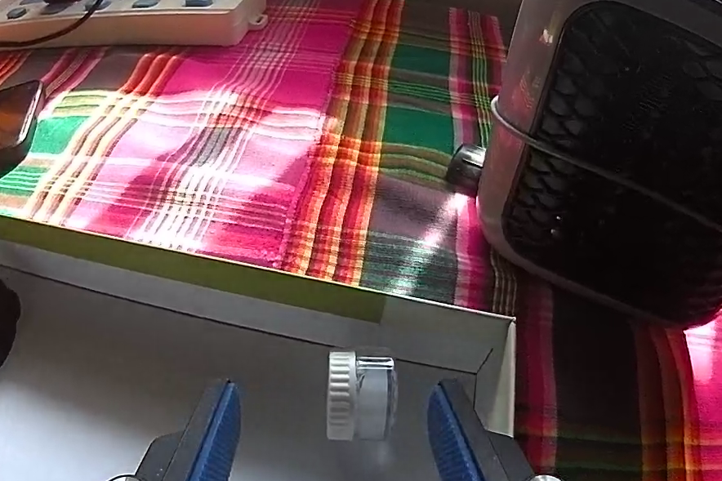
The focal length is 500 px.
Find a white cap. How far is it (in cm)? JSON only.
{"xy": [363, 379], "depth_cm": 13.1}
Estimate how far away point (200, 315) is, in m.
0.168
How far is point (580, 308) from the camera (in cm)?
18.1
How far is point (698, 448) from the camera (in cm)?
14.3
